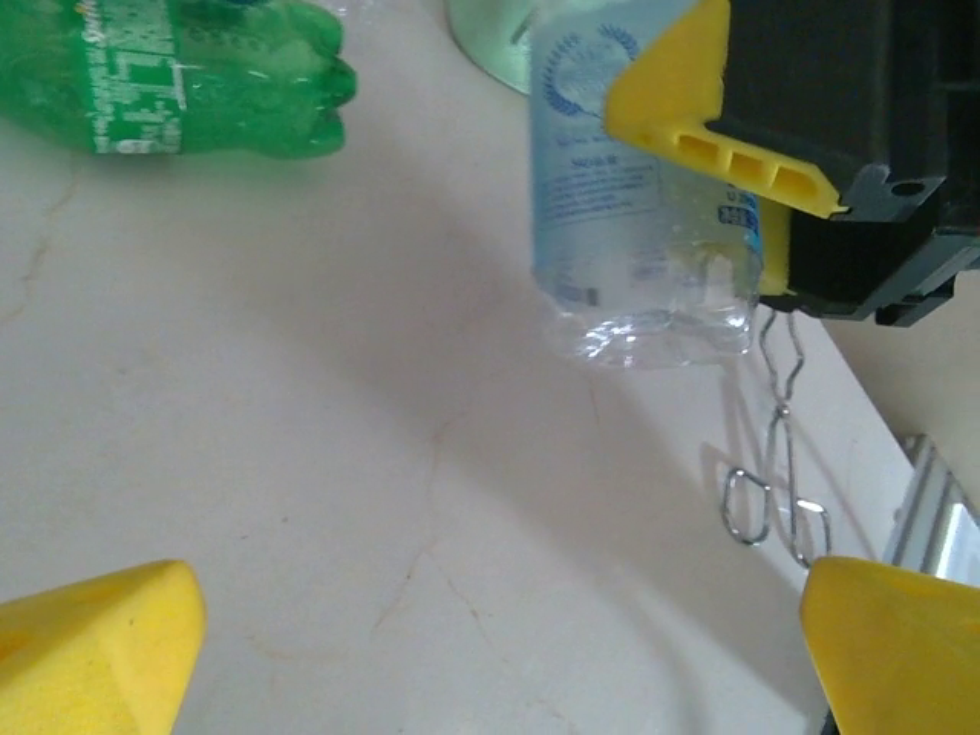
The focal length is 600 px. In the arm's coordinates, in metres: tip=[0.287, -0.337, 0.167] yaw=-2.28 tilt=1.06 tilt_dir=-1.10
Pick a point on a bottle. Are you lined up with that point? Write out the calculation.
Bottle: at (100, 75)
Spot straight below the gripper: (255, 643)
Error right in the picture ≈ -0.091 m
Error up in the picture ≈ 0.163 m
Picture right, in the arm's axes = (cos(yaw), sin(yaw)) = (cos(-2.28), sin(-2.28)) = (-0.651, -0.759)
Picture up, in the arm's axes = (-sin(yaw), cos(yaw)) = (0.759, -0.651)
Move = error right × picture right + error up × picture up = -0.091 × (-0.651, -0.759) + 0.163 × (0.759, -0.651) = (0.183, -0.037) m
Goal = tip + move = (0.287, -0.337) + (0.183, -0.037) = (0.470, -0.374) m
Distance to move = √(0.183² + (-0.037)²) = 0.187 m
Lined up (within 0.02 m)? 0.187 ≥ 0.02, so no
